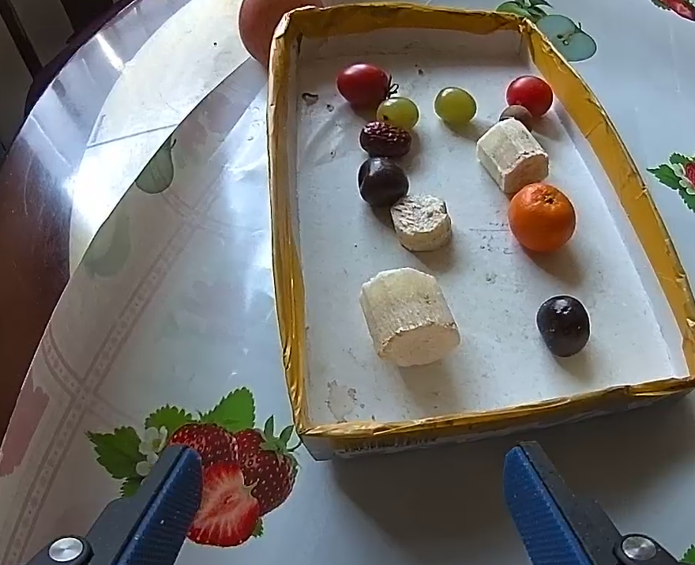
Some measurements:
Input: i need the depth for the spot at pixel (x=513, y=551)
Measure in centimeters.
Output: 17.2 cm from the camera.
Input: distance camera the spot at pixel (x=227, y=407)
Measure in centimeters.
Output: Its depth is about 21.6 cm.
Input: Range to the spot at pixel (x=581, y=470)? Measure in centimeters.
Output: Roughly 18.4 cm from the viewpoint.
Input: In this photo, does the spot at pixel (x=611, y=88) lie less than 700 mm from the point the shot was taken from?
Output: yes
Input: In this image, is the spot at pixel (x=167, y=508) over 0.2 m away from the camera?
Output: no
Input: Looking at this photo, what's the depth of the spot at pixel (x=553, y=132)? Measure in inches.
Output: Around 11.6 in.
